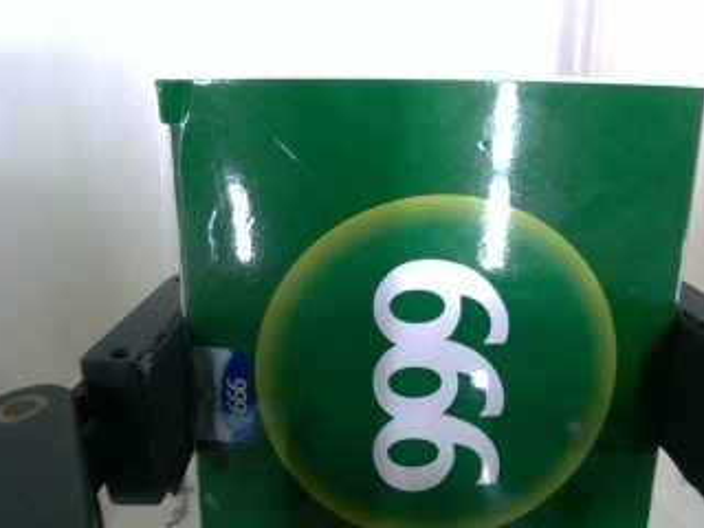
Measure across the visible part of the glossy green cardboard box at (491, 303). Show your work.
True size ≈ 7.8 cm
Edge pixels: (186, 302), (675, 305)
Size in the image = sqrt((675 - 186)^2 + (305 - 302)^2) = 489 px
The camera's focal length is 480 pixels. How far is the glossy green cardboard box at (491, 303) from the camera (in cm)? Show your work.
Distance = focal length * true size / size in the image = 480 * 7.8 / 489 = 7.7 cm
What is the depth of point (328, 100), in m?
0.067
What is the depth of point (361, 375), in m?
0.075
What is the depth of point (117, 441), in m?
0.067
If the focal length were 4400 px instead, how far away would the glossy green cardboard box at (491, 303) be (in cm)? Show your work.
Distance = focal length * true size / size in the image = 4400 * 7.8 / 489 = 70.2 cm
